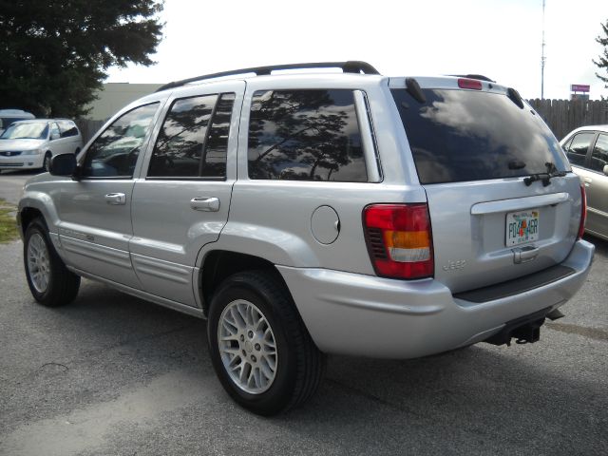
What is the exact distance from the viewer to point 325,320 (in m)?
3.11

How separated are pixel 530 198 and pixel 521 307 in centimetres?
59

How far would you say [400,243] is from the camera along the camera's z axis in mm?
2910

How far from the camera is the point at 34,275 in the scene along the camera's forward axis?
5.71 metres

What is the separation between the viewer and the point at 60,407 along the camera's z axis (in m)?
3.61

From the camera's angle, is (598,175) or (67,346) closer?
(67,346)

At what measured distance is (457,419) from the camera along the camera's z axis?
11.2 feet

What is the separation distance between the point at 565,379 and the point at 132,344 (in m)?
2.92

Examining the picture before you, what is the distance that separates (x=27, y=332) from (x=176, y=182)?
1927mm

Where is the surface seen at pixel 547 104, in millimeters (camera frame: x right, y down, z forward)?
(5518, -2807, 14609)

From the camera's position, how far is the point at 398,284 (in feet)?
9.53

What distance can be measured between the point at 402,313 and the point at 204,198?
1.43 metres

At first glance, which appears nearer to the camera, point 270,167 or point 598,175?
point 270,167

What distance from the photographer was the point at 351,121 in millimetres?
3170

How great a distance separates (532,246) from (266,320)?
57.9 inches

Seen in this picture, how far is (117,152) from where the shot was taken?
183 inches

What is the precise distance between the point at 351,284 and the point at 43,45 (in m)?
32.0

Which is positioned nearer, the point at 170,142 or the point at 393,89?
the point at 393,89

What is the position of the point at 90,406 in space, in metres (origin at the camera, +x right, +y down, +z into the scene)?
(-1.20, 1.00, 3.62)

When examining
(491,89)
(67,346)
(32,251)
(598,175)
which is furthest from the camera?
(598,175)

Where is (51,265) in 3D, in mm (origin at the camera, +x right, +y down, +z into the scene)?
(-2110, 314, 5398)

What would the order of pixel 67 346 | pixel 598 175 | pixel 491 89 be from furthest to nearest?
pixel 598 175 > pixel 67 346 > pixel 491 89

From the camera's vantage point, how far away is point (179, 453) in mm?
3096
